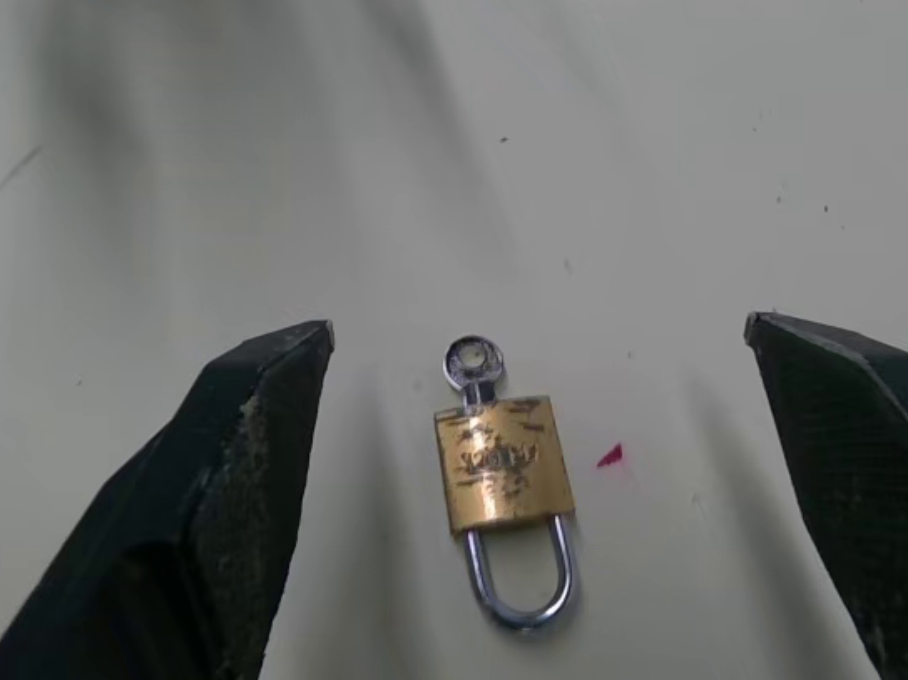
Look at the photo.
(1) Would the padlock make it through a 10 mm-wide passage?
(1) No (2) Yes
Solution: (1) No
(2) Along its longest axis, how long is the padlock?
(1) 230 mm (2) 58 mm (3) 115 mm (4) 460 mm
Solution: (2) 58 mm
